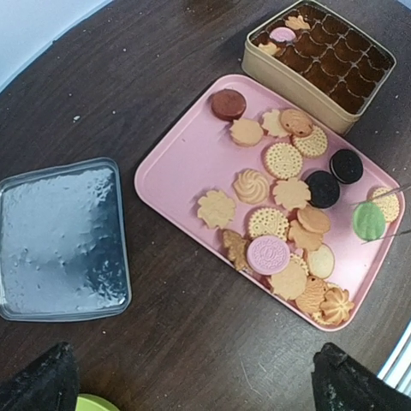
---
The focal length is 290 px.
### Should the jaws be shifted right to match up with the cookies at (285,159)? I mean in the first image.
Yes.

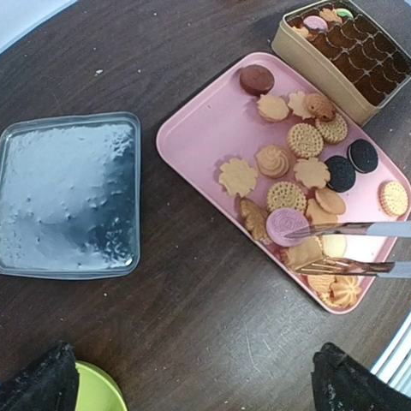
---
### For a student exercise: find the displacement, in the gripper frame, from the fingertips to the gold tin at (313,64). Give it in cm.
15.6 cm to the right, then 13.4 cm up, then 31.4 cm forward.

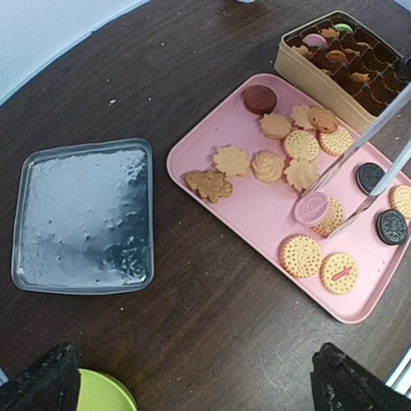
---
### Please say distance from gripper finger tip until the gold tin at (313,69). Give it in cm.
37.6 cm.

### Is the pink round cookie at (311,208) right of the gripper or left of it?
Right.

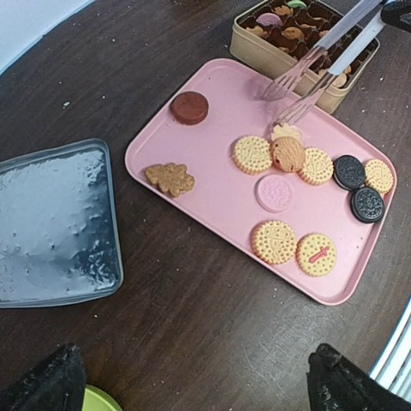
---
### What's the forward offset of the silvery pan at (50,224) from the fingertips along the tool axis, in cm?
21.1 cm.

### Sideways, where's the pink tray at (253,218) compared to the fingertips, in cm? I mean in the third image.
6.6 cm to the right.

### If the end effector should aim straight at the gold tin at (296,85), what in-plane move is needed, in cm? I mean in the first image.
12.8 cm to the right, then 10.1 cm up.

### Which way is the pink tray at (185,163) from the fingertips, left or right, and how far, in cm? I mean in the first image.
1.2 cm to the left.

